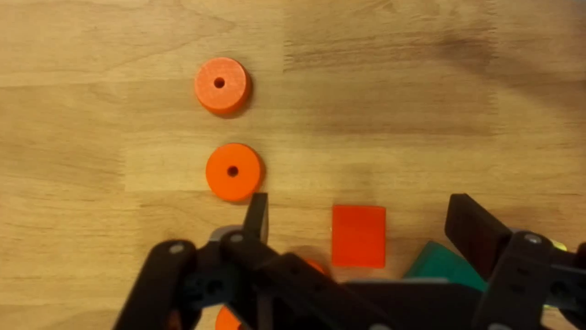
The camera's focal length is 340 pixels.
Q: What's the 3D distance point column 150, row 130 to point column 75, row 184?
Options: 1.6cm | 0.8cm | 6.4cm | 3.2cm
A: 6.4cm
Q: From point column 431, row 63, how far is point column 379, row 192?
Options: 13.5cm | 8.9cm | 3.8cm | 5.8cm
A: 8.9cm
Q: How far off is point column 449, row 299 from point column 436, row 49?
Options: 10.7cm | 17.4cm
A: 17.4cm
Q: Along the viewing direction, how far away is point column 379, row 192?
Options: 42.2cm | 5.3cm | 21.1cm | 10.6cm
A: 21.1cm
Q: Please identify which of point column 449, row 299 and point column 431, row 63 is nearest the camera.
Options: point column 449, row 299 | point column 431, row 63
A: point column 449, row 299
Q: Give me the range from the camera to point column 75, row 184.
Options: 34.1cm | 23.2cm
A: 23.2cm
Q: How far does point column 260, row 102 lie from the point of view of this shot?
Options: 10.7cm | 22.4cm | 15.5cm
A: 22.4cm
